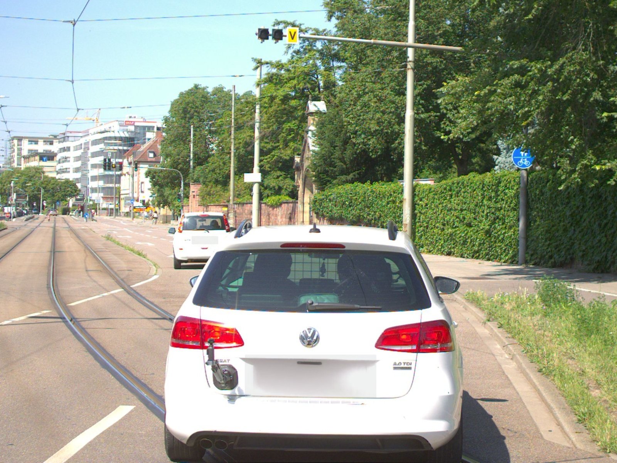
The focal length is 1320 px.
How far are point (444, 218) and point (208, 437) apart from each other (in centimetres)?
3753

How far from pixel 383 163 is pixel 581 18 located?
35.5m

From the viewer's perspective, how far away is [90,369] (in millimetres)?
13170

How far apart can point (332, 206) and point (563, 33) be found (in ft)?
117

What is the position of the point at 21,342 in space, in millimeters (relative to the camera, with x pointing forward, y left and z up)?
(15635, 3387, -1297)

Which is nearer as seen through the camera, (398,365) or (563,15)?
(398,365)

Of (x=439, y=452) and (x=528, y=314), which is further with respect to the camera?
(x=528, y=314)

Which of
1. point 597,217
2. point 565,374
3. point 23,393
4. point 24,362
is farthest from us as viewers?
point 597,217

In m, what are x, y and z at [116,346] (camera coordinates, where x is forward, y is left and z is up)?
(15.52, 2.25, -1.34)

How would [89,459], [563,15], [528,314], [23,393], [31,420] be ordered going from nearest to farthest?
[89,459] < [31,420] < [23,393] < [528,314] < [563,15]

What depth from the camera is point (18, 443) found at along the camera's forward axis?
349 inches

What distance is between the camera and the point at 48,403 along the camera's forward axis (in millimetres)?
10811

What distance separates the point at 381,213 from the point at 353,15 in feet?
61.6

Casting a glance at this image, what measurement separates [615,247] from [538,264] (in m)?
4.35

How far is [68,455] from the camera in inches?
335

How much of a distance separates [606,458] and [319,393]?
270 cm

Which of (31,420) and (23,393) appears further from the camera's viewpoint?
(23,393)

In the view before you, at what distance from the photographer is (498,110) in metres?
24.4

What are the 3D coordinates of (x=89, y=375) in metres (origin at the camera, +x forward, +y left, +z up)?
(12.66, 2.10, -1.37)

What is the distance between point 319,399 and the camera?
672 cm

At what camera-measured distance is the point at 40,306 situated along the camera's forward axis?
21401mm

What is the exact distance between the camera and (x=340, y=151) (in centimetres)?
5884

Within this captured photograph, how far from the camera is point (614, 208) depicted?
2996cm
